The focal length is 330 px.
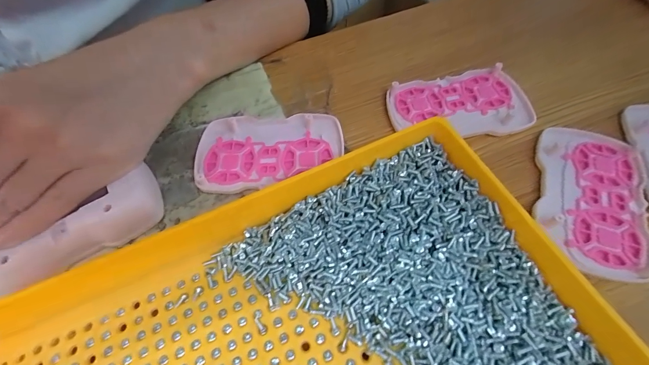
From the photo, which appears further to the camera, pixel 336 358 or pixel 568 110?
pixel 568 110

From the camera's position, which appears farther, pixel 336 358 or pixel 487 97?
pixel 487 97

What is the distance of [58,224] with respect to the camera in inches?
6.35

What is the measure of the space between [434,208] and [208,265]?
4.32 inches

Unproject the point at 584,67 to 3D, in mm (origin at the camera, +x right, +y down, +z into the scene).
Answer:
(226, -100, 283)

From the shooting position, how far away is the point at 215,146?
0.201m

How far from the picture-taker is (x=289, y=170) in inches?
7.55

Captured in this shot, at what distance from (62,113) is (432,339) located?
0.615 ft

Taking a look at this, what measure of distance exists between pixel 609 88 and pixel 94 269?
0.315m

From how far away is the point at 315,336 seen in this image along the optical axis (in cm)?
14.0

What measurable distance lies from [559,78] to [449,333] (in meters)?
0.306

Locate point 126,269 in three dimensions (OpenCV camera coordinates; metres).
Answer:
(-0.089, 0.039, 0.146)

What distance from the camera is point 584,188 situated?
0.180 meters

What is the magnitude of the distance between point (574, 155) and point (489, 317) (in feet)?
0.410

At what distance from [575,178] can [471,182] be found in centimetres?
8.0

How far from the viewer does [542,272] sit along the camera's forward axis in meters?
0.133

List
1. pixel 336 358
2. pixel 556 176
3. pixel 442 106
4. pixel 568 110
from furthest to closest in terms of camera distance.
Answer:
pixel 568 110, pixel 442 106, pixel 556 176, pixel 336 358

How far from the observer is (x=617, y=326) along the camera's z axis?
0.113 m

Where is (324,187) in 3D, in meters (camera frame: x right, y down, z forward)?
(0.000, 0.002, 0.159)

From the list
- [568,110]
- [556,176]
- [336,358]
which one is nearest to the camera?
[336,358]

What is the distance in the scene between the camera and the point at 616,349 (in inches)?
4.59

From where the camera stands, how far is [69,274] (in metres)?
0.139

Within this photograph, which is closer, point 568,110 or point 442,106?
point 442,106
